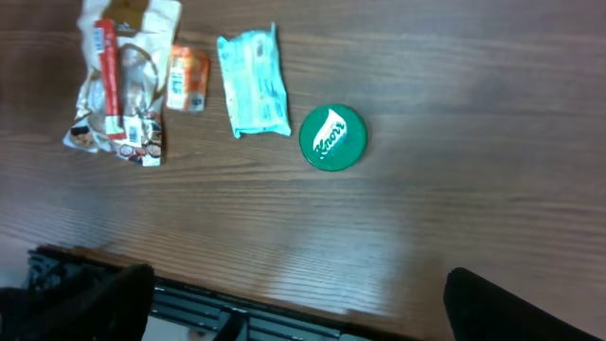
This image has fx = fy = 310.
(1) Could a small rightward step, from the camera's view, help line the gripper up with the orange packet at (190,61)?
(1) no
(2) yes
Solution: 1
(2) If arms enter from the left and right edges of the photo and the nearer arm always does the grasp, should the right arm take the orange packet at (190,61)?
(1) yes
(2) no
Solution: 2
